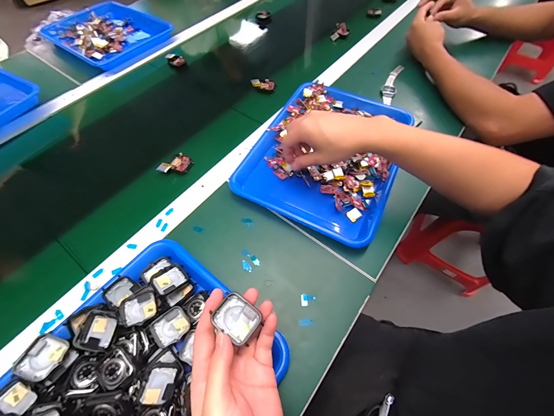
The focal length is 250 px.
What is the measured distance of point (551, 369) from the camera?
8.58 inches

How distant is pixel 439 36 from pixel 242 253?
2.137 feet

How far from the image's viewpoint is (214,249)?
1.291ft

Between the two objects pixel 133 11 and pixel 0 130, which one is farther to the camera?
pixel 133 11

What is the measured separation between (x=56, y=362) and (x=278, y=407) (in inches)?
10.19

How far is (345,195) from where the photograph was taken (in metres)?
0.44

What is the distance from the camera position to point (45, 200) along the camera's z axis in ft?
4.01

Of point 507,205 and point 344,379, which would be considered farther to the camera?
point 344,379

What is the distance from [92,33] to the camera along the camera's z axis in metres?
0.66

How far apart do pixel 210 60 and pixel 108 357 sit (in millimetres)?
1321

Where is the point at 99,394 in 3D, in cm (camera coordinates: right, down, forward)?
(-18.7, 19.7, 26.7)

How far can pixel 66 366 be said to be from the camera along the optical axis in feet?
0.97

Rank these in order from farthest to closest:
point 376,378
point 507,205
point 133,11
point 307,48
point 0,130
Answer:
point 307,48
point 133,11
point 0,130
point 376,378
point 507,205

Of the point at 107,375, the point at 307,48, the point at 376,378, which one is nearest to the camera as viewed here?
the point at 107,375

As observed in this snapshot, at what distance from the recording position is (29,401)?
0.892ft

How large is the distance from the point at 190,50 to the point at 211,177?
3.313ft

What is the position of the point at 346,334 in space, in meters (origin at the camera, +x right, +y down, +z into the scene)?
(0.092, 0.168, 0.336)

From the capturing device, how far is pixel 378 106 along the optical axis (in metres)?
0.51

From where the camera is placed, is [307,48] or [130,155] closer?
[307,48]

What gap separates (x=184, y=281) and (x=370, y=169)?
349 mm

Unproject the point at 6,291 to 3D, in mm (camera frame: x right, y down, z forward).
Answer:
(-1092, 335, 1022)

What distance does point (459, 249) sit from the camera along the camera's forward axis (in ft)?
3.56

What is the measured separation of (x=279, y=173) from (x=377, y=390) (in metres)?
0.37
